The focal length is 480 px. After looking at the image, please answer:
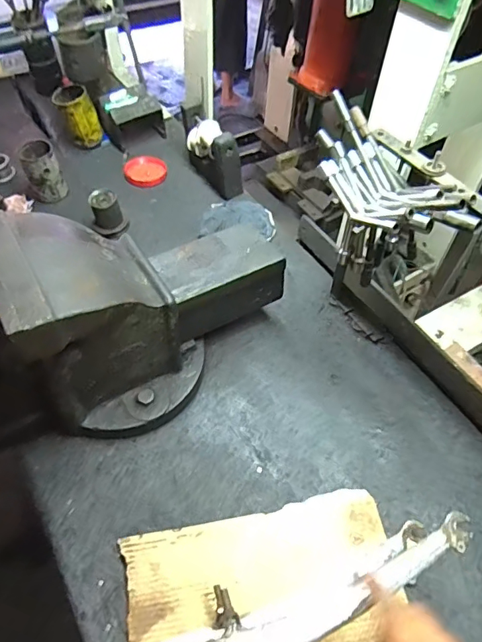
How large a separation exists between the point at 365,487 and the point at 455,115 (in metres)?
0.622

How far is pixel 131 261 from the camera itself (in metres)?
0.632

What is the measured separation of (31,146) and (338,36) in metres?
0.660

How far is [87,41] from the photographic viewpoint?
3.220ft

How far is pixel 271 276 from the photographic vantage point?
72.4 centimetres

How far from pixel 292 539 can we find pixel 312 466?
0.347 ft

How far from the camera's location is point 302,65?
1073 millimetres

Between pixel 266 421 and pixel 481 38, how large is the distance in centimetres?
82.4

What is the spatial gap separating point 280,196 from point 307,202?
0.083m

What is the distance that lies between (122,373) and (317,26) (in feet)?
2.677

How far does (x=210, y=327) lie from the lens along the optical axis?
74.2 centimetres

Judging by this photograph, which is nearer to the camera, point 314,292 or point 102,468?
point 102,468

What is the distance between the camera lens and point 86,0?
1060 millimetres

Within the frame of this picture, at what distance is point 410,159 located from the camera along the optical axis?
0.575 m

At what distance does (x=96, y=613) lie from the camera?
0.554 metres

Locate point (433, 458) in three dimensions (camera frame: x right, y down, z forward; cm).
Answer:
(27.3, 19.5, 68.2)

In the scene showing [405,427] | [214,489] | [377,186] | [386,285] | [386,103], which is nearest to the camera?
[377,186]

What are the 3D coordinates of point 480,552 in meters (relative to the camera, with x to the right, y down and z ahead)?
(0.299, 0.289, 0.600)

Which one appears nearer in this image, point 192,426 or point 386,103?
point 192,426

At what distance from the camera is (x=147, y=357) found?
64.9 centimetres

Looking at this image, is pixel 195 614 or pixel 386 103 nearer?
pixel 195 614

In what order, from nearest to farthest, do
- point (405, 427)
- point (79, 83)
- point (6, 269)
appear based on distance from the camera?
point (6, 269)
point (405, 427)
point (79, 83)

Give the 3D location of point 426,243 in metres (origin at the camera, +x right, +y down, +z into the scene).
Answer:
(0.481, -0.202, 1.248)
